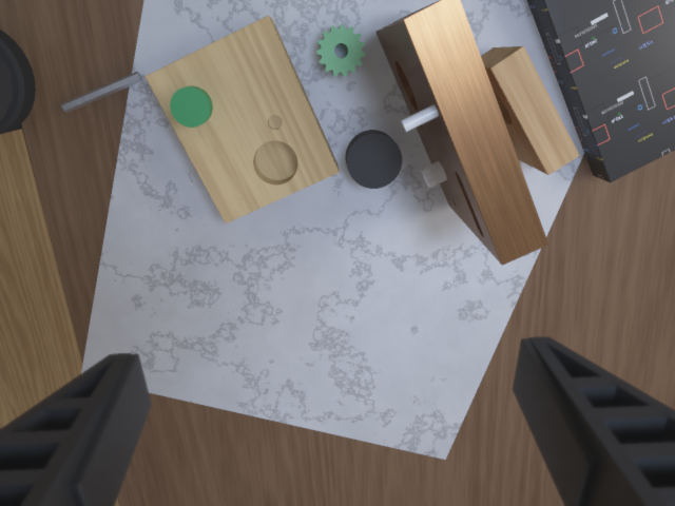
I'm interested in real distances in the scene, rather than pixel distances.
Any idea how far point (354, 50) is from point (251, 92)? 9 centimeters.
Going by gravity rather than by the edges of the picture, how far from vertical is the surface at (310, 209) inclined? 90 degrees.
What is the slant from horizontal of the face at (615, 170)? 0 degrees.
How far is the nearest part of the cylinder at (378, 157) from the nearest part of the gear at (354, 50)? 5 centimeters.
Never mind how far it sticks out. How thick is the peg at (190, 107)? 3 centimeters.
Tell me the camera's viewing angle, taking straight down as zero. 20 degrees.
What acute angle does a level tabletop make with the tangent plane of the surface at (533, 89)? 0 degrees.
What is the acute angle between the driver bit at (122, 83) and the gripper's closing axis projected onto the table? 20 degrees.
